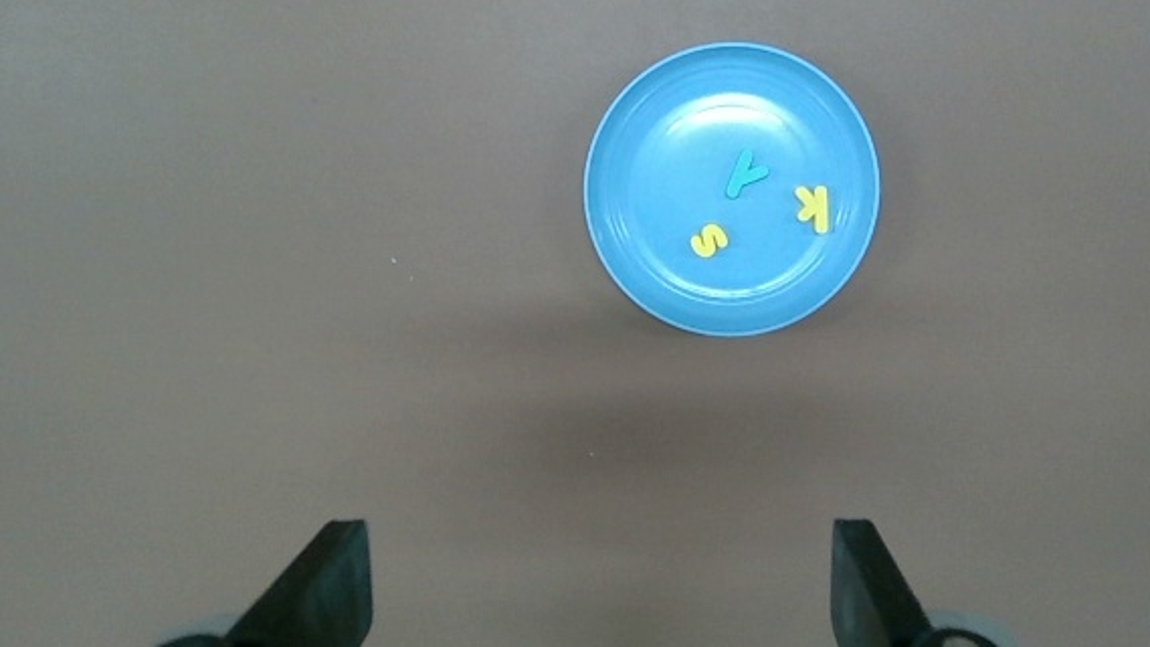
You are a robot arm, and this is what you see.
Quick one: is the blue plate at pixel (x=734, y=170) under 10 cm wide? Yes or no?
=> no
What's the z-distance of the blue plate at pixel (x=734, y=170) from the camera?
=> 54.0 cm
